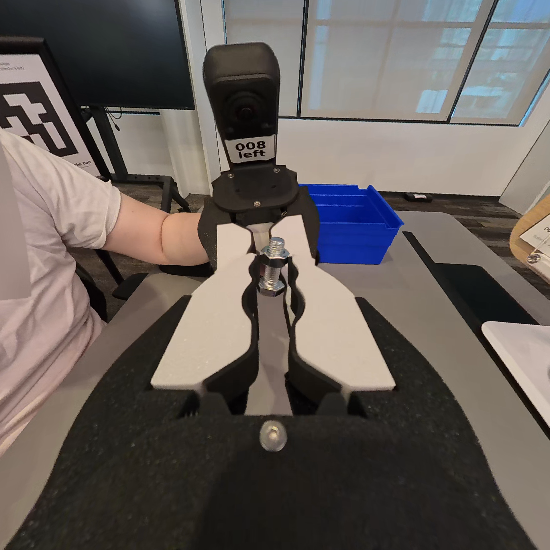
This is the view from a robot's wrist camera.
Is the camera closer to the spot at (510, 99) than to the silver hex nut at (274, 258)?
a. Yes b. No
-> b.
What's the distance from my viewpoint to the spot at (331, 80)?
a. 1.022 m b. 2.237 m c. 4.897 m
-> b.
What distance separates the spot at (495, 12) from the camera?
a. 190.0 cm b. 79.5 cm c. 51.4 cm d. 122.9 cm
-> a.
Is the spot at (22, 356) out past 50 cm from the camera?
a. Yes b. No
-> b.
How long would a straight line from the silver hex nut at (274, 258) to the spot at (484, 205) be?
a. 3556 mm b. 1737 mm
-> a.
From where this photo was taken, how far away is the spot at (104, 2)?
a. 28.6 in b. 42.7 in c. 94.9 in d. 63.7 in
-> b.
